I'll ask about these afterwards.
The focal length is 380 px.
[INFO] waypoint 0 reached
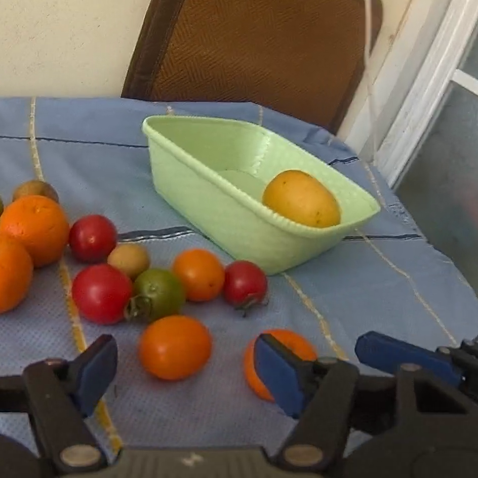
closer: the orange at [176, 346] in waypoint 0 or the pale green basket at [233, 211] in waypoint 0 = orange
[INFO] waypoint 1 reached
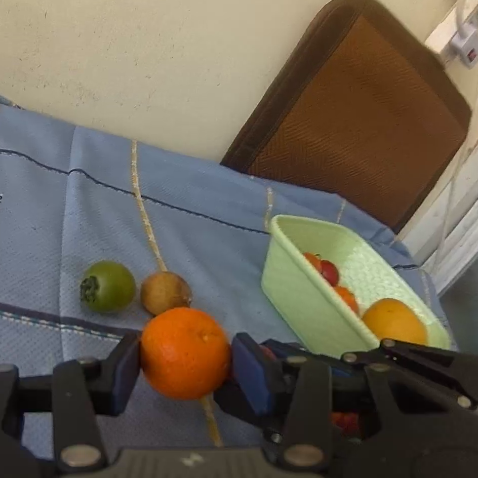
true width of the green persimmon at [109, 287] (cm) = 3.0
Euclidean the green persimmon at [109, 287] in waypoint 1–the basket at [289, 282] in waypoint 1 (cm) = 14.1
